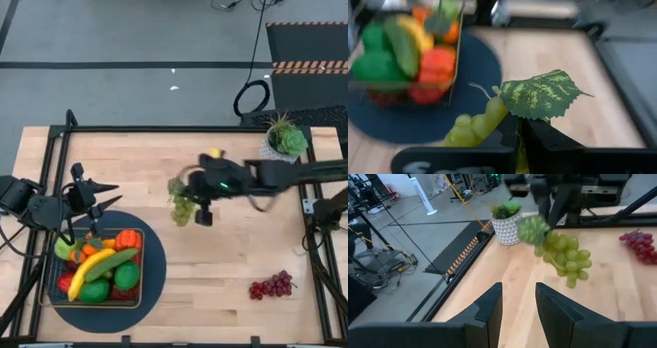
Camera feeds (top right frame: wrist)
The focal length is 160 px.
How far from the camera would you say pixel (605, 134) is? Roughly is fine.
358 mm
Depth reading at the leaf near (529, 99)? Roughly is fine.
91 mm
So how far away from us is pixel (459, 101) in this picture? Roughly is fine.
365 mm
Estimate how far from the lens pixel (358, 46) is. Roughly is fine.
425 mm
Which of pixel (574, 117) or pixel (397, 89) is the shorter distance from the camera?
pixel (397, 89)
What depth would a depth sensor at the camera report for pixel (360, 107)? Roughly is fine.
333 mm
